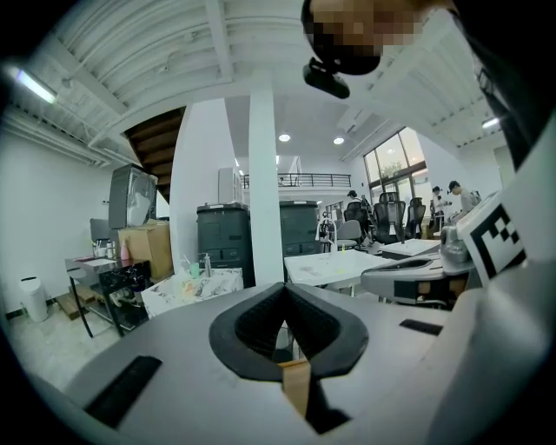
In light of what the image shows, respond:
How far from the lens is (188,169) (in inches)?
47.16

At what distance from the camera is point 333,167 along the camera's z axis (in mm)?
6563

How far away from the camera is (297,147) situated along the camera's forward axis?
19.817ft

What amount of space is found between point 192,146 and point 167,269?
136.1 centimetres

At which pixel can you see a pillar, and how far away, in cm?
(265, 191), 92.7 cm

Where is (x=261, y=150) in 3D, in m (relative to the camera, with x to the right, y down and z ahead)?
(-0.157, -0.544, 0.938)

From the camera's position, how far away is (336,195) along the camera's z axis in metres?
6.573

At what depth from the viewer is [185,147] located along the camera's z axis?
1.102m

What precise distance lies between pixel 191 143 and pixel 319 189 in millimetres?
6181

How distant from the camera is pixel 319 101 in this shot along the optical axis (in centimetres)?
333.3

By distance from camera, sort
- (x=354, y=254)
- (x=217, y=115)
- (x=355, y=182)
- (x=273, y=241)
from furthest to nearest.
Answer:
(x=355, y=182) > (x=217, y=115) > (x=354, y=254) > (x=273, y=241)

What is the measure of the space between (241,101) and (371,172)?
670.5 centimetres

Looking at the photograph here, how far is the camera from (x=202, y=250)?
1133 mm

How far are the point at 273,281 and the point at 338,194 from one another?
6.717m

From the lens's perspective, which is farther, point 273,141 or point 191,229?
point 191,229

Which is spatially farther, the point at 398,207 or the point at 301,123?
the point at 301,123

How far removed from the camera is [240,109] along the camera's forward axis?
2.968 m

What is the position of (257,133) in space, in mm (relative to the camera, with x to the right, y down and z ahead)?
(-193, -711, 939)

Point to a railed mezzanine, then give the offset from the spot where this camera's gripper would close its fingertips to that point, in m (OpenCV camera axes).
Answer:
(297, 181), offset (0.823, -2.117, 6.478)
